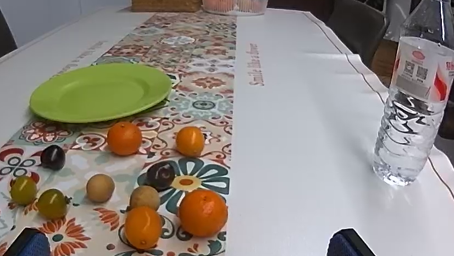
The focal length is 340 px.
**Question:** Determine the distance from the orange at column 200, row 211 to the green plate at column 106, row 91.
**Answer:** approx 32.7 cm

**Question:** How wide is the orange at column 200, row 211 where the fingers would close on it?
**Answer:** Around 3.9 cm, I'd say.

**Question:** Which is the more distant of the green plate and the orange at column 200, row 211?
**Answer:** That would be the green plate.

